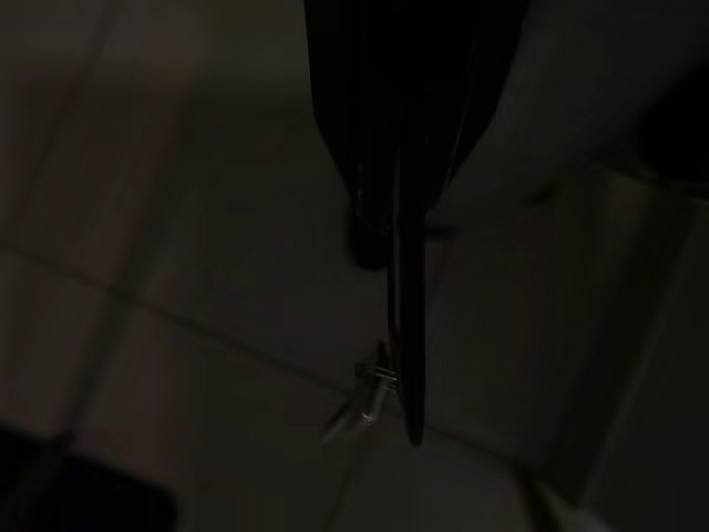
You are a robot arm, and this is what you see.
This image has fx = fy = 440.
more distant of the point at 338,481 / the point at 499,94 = The point at 338,481.
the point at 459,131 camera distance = 0.074 meters.
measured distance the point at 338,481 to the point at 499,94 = 0.684 meters.
